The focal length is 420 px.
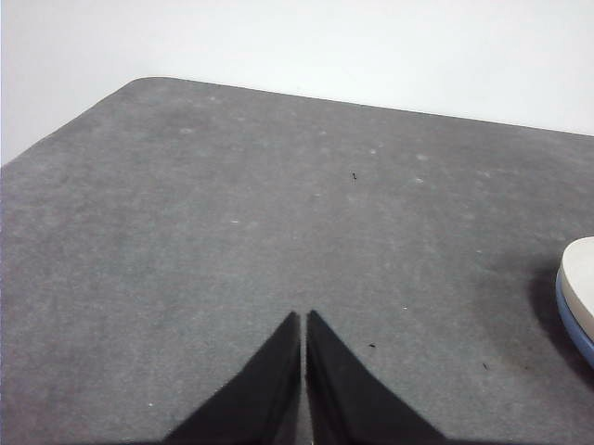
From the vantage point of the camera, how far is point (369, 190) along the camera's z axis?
1.480ft

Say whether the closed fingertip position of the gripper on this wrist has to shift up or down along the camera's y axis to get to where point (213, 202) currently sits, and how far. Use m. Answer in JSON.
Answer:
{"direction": "up", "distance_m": 0.049}

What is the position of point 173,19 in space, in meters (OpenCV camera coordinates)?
(-0.196, -0.307, 0.636)

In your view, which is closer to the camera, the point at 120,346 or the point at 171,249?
the point at 120,346

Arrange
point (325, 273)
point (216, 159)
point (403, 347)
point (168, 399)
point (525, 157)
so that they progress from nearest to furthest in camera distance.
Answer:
point (168, 399) → point (403, 347) → point (325, 273) → point (216, 159) → point (525, 157)

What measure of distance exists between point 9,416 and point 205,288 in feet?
0.421

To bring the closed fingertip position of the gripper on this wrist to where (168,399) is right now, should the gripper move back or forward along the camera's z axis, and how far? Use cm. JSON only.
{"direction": "forward", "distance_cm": 10.2}

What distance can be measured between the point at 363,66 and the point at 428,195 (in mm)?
297

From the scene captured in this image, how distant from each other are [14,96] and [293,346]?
79.9 cm

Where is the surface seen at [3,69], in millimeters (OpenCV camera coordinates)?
(-479, -246, 671)

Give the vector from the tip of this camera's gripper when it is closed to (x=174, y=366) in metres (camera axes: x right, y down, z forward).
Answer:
(-0.075, 0.053, 0.119)

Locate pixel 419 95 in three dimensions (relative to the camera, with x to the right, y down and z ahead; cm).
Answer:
(18.4, -20.5, 67.6)

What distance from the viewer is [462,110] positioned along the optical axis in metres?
0.686

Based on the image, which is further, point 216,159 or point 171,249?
point 216,159

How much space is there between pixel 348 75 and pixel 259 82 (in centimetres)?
14.3

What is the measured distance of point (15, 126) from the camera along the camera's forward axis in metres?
0.721

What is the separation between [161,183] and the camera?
0.412 meters

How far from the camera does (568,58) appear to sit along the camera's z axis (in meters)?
0.635

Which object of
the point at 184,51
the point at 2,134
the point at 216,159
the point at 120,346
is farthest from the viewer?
the point at 2,134

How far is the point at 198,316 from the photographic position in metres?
0.276

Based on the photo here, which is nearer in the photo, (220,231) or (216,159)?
(220,231)

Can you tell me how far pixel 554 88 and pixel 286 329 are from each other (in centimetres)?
71.8

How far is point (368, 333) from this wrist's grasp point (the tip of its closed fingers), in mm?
169

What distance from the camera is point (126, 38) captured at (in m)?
0.651

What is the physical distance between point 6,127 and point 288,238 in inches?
25.05

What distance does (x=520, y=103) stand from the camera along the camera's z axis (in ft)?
2.213

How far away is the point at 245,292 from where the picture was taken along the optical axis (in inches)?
11.78
